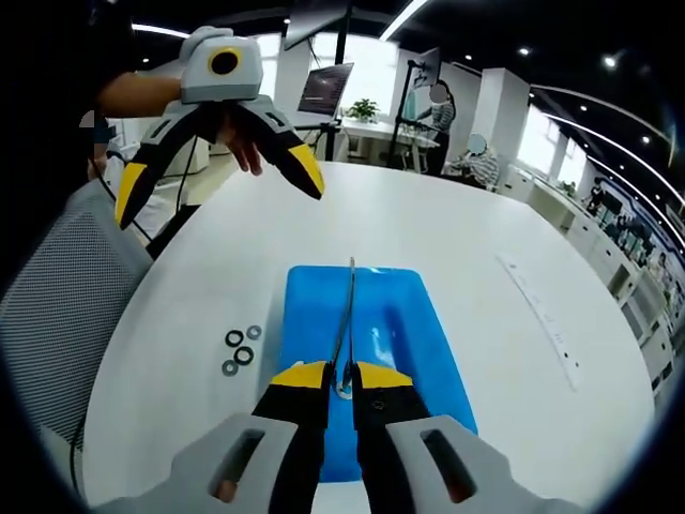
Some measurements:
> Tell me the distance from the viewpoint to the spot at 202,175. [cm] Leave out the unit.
256
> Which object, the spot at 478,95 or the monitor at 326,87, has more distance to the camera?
spot at 478,95
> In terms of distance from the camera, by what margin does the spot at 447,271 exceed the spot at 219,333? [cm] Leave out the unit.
12
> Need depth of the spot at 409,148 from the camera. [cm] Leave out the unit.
208
